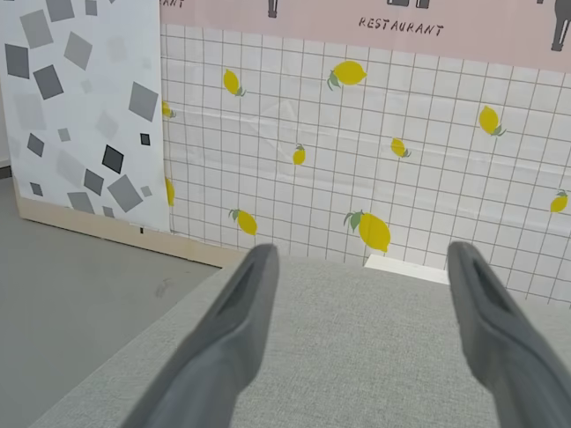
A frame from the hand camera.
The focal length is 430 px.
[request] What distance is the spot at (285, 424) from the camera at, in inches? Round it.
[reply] Along the camera's viewing axis, the spot at (285, 424) is 12 inches out.
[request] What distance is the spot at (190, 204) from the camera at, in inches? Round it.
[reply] Along the camera's viewing axis, the spot at (190, 204) is 48 inches out.
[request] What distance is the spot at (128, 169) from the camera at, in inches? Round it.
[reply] Along the camera's viewing axis, the spot at (128, 169) is 50 inches out.
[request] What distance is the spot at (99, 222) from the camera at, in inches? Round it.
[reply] Along the camera's viewing axis, the spot at (99, 222) is 54 inches out.
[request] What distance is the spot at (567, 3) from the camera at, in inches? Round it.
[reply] Along the camera's viewing axis, the spot at (567, 3) is 30 inches out.
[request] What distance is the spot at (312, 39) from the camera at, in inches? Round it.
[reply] Along the camera's viewing axis, the spot at (312, 39) is 38 inches out.
